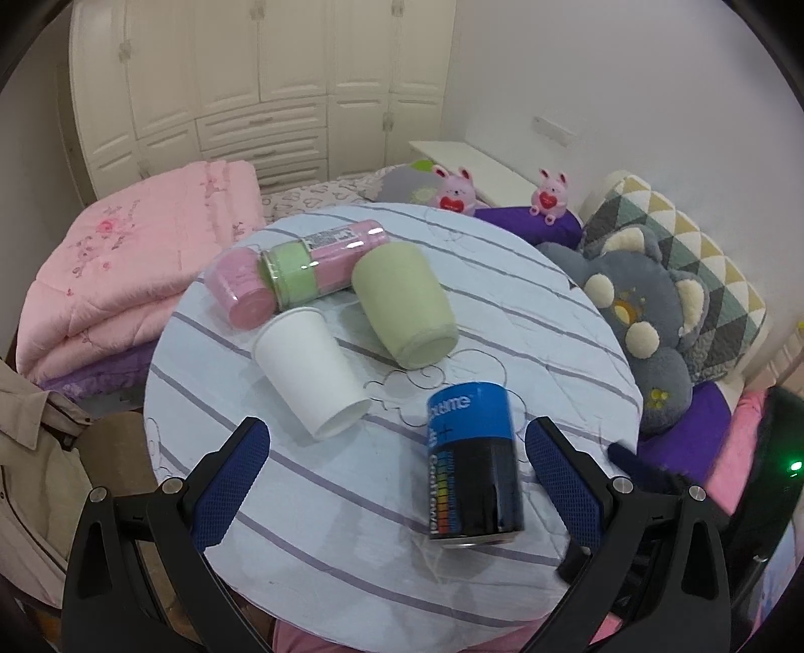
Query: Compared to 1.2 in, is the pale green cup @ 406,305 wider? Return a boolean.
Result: true
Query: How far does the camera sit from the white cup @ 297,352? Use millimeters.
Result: 219 mm
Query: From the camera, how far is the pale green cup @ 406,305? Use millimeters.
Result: 259 mm
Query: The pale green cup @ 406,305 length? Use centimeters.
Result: 11.8 cm
